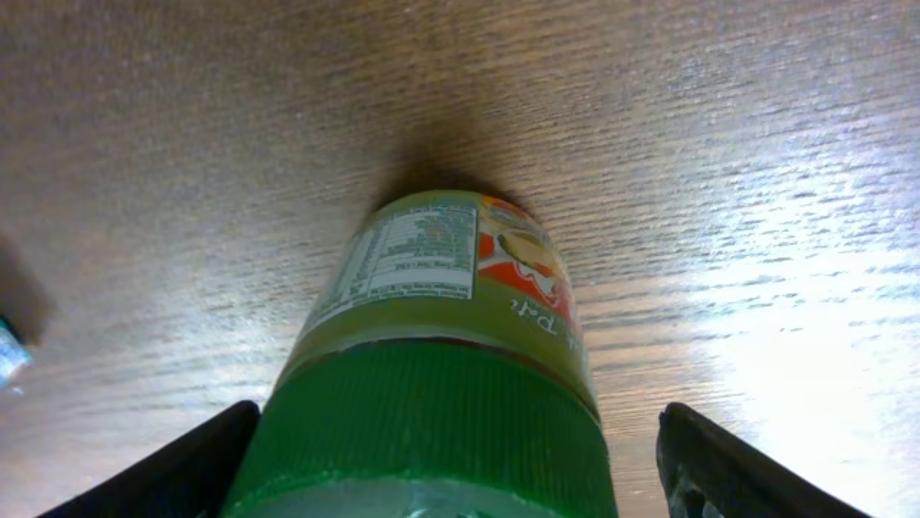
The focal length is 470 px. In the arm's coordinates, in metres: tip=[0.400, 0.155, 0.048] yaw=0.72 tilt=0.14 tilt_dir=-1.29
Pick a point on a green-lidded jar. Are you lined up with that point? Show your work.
Green-lidded jar: at (429, 423)
Where the gripper would land: (467, 278)
Error right in the image ≈ -0.002 m
Error up in the image ≈ 0.026 m (measured in the arm's xy plane; from this camera angle, the point appears below the landing spot)
Image right, in the arm's axes = (cos(yaw), sin(yaw)) = (cos(0.72), sin(0.72)) = (0.752, 0.659)
Image up, in the arm's axes = (-sin(yaw), cos(yaw)) = (-0.659, 0.752)
Move = error right × image right + error up × image up = -0.002 × (0.752, 0.659) + 0.026 × (-0.659, 0.752) = (-0.019, 0.018) m
Target = tip + move = (0.400, 0.155) + (-0.019, 0.018) = (0.381, 0.173) m
Length of the move = √((-0.019)² + 0.018²) = 0.026 m
Lined up (within 0.02 m)? 0.026 ≥ 0.02, so no
